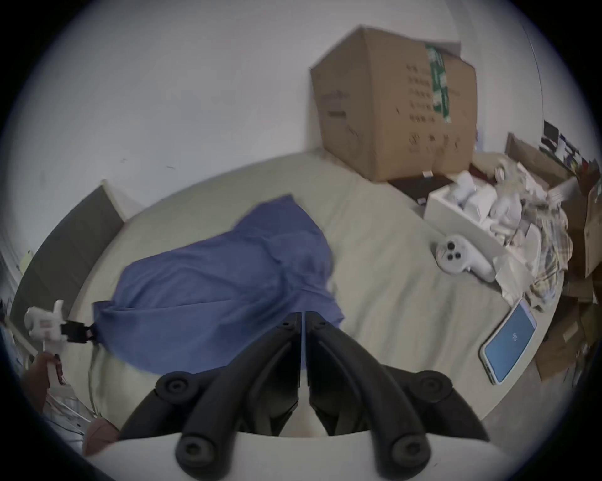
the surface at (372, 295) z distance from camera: 239 millimeters
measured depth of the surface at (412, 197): 409 millimeters
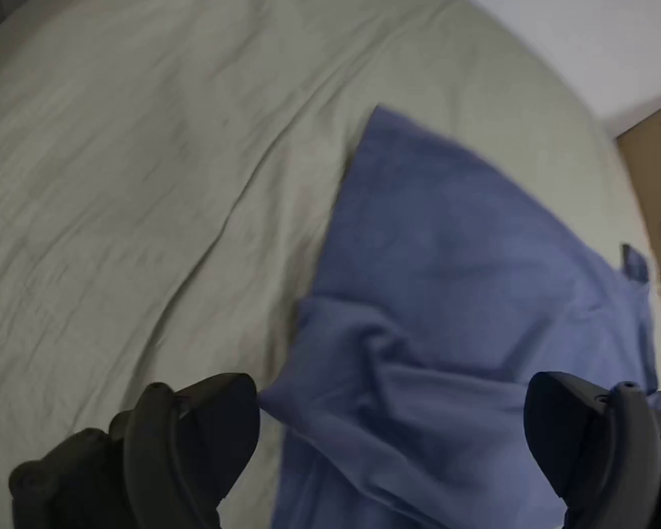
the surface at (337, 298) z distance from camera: 151 millimeters
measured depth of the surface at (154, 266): 129 millimeters
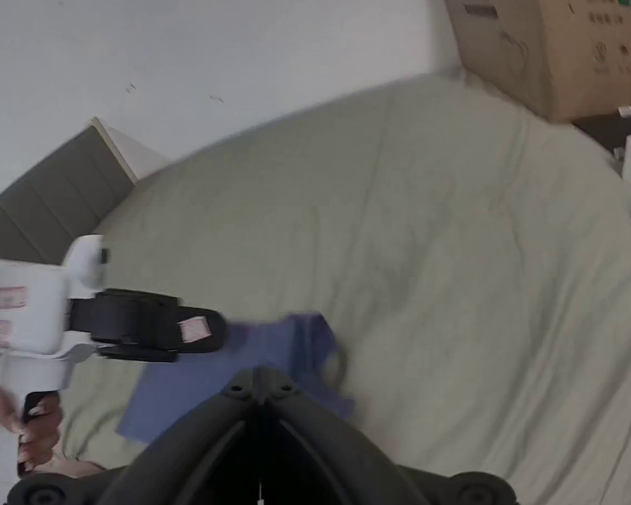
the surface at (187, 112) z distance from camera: 1129 millimeters
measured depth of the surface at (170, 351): 198 millimeters
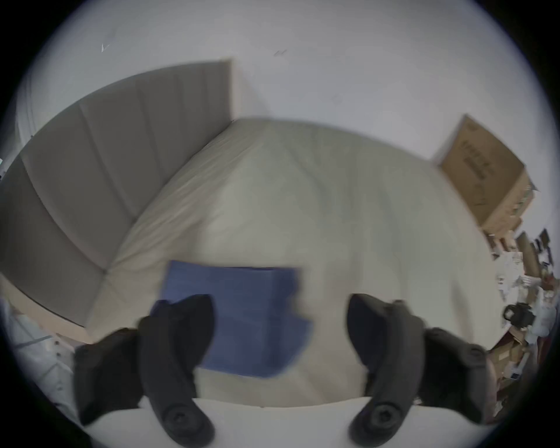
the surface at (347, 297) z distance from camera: 280 millimeters
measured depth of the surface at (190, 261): 297 millimeters
